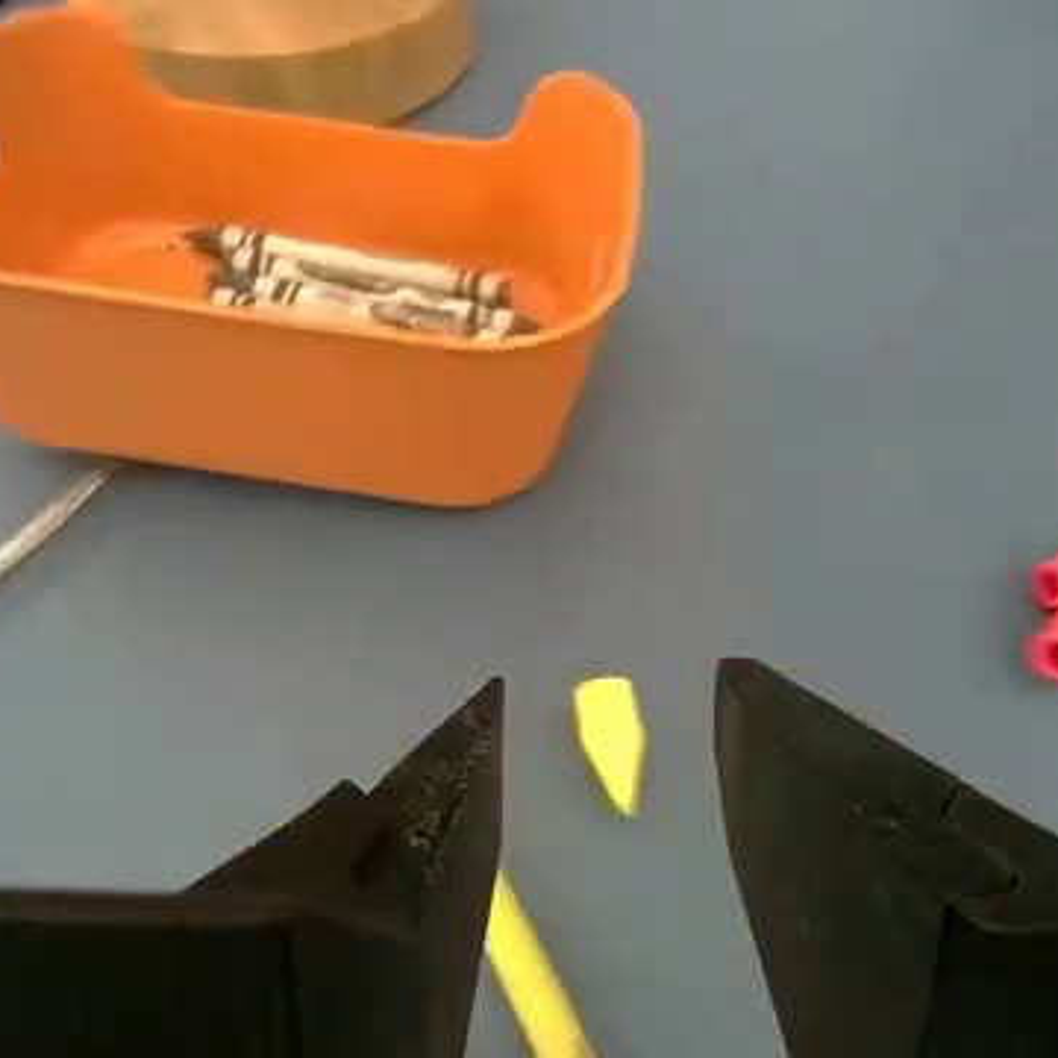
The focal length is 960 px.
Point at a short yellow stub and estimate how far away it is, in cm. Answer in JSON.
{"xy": [612, 745], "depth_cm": 17.6}
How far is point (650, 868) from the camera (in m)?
0.169
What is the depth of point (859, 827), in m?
0.069
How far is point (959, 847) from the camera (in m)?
0.063
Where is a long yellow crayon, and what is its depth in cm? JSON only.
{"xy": [536, 985], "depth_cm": 15.2}
